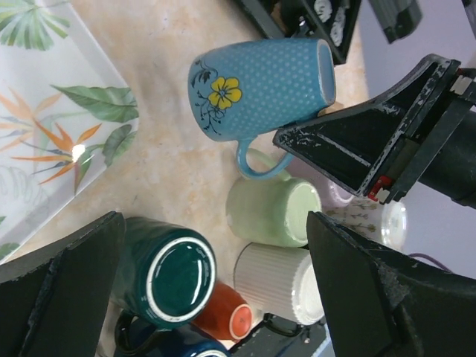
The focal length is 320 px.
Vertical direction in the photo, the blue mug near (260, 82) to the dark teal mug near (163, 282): down.
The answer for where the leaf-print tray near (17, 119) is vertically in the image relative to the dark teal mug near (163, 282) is up.
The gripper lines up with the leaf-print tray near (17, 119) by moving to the left.
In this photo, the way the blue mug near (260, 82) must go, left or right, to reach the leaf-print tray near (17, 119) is left.
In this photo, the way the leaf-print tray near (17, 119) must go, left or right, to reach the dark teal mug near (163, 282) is right.
